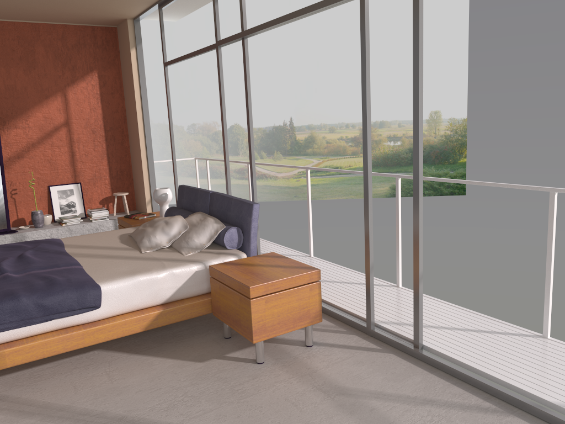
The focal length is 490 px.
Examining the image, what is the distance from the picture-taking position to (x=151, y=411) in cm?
279

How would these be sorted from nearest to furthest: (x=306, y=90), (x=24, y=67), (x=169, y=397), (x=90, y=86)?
(x=169, y=397) < (x=24, y=67) < (x=90, y=86) < (x=306, y=90)

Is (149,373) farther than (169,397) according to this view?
Yes

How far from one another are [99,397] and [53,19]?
19.2 feet

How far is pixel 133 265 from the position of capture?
3702 mm

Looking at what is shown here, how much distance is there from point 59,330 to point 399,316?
242 cm

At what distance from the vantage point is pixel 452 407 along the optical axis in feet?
8.78

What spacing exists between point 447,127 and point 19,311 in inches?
886

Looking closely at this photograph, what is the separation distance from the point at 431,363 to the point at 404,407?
511 millimetres

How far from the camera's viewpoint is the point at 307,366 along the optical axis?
126 inches

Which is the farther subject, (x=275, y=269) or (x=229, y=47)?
(x=229, y=47)

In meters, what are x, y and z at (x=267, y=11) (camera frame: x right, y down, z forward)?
(-0.69, -9.39, 22.97)

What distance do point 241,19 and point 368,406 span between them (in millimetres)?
3545

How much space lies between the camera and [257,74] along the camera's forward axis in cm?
2358

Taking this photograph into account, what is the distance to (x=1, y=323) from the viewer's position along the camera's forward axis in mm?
2979

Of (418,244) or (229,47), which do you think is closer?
(418,244)

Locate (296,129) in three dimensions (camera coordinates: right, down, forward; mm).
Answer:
(686, -4019, 23842)

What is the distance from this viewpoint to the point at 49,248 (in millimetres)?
4307

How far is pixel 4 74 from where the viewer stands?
683 cm

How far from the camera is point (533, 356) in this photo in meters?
3.03

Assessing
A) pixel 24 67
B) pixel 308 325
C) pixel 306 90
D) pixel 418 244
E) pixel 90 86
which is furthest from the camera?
pixel 306 90

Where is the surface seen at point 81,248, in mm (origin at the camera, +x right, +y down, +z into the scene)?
(-1783, 321, 4349)

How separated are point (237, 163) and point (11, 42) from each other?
17.7 meters
